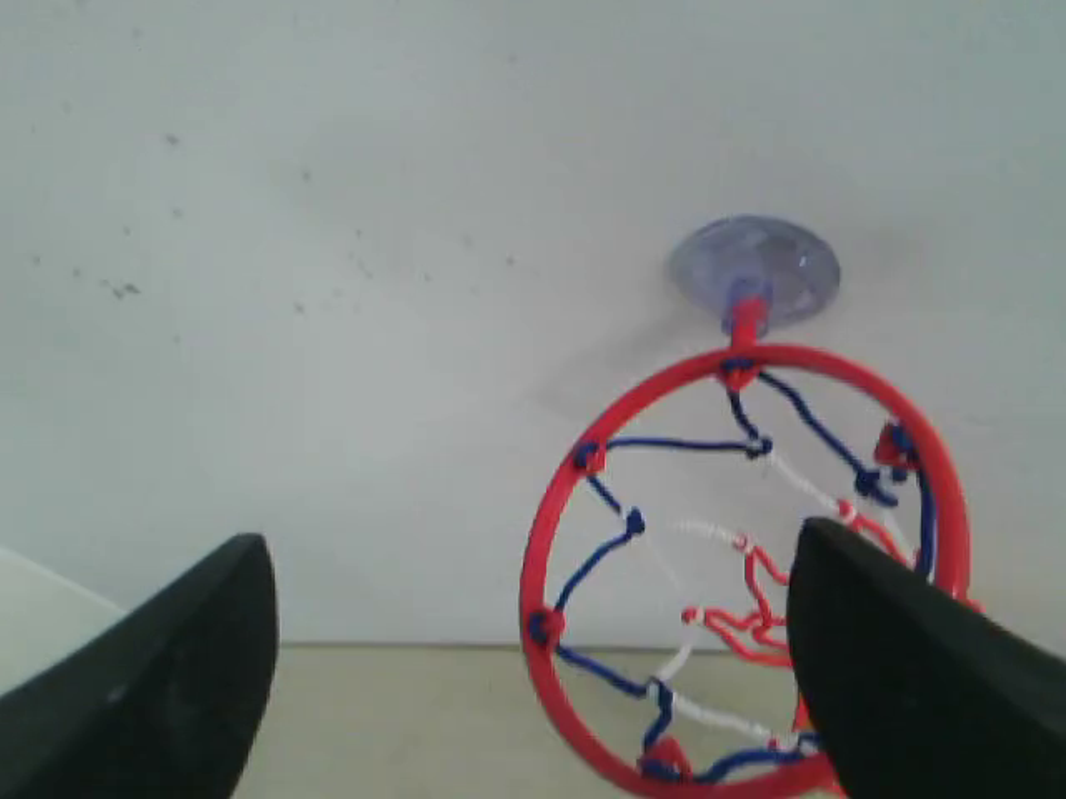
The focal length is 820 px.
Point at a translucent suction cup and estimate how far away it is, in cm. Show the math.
Location: (753, 265)
Endpoints: (684, 297), (830, 245)
Apparent size = √((830 − 684)² + (297 − 245)²) = 155 px
Physical size ≈ 4.0 cm
Distance from the camera = focal length × physical size / apparent size = 820 × 4.0 / 155 = 21.2 cm
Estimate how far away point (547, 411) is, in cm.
28.9
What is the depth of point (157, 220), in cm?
26.2
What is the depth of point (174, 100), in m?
0.220
